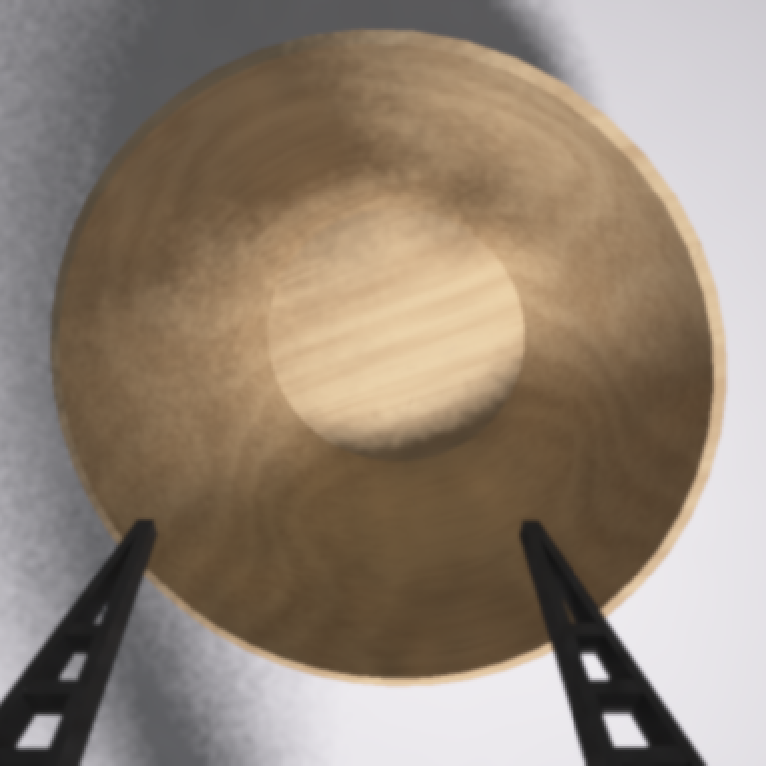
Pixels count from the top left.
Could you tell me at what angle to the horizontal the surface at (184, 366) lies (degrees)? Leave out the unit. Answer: 65
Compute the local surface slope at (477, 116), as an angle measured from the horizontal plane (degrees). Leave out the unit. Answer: 73
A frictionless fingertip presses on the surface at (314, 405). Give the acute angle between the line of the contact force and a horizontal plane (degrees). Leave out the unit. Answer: 90
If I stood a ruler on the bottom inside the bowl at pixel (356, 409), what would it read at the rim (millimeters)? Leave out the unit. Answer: 73
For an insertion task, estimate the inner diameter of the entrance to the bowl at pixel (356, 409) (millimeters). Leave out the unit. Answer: 146
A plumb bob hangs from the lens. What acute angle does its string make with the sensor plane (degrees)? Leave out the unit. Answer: 73
